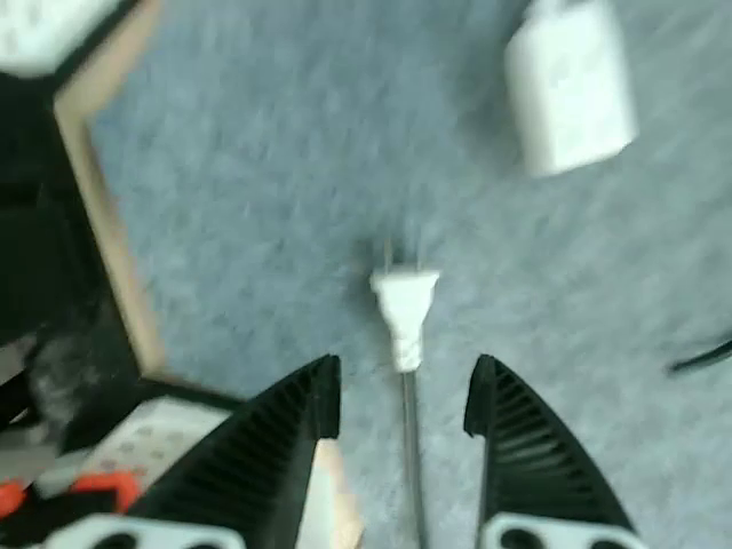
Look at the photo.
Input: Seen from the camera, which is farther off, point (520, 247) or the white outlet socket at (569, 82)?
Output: Point (520, 247) lies farther out.
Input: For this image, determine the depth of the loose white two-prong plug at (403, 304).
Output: Its depth is about 0.190 m.
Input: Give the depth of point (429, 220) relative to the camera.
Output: 0.195 m or so.
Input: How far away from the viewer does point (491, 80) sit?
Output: Roughly 0.185 m from the viewpoint.
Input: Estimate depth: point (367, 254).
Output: Point (367, 254) sits about 0.195 m away.
